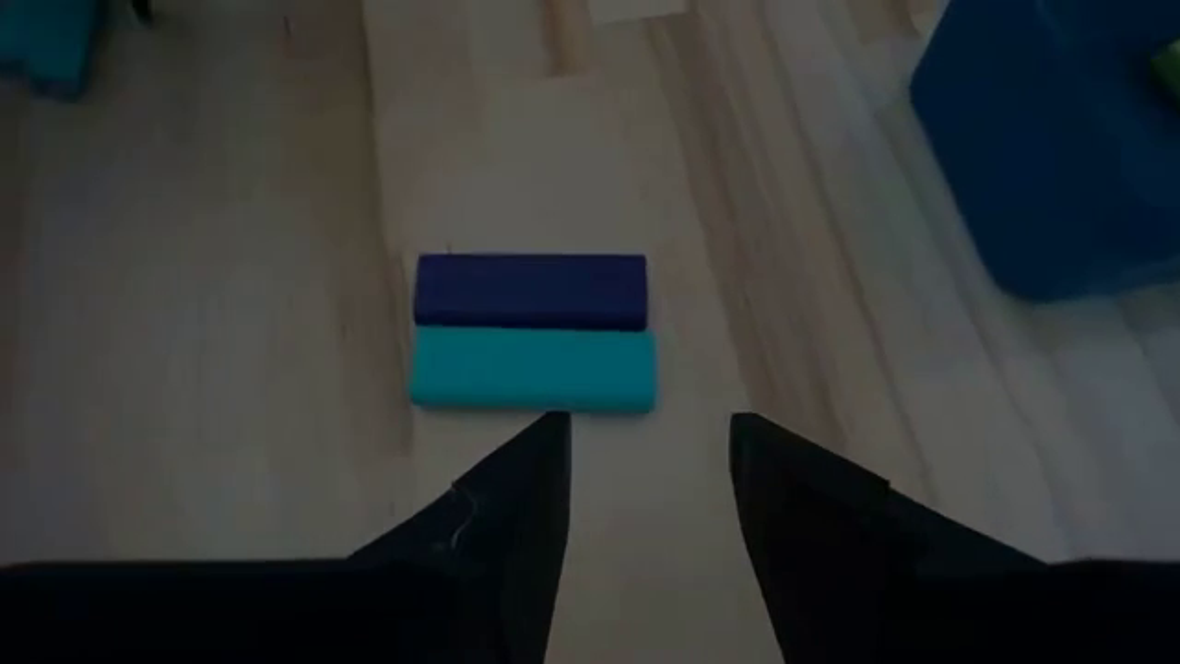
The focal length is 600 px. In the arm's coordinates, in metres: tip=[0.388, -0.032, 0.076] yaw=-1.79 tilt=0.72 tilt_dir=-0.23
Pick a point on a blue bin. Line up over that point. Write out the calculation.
Blue bin: pixel (1046, 109)
Going straight down, the gripper lands at: (625, 489)
Offset right in the image ~ 0.127 m
Offset up in the image ~ 0.107 m
Image right, in the arm's axes = (cos(yaw), sin(yaw)) = (cos(-1.79), sin(-1.79)) = (-0.217, -0.976)
Image up, in the arm's axes = (-sin(yaw), cos(yaw)) = (0.976, -0.217)
Move = offset right * image right + offset up * image up = 0.127 * (-0.217, -0.976) + 0.107 * (0.976, -0.217) = (0.077, -0.147) m
Target = tip + move = (0.388, -0.032) + (0.077, -0.147) = (0.465, -0.179) m
Distance to move = sqrt(0.077**2 + (-0.147)**2) = 0.166 m
Already lined up (within 0.02 m)? 0.166 >= 0.02, so no
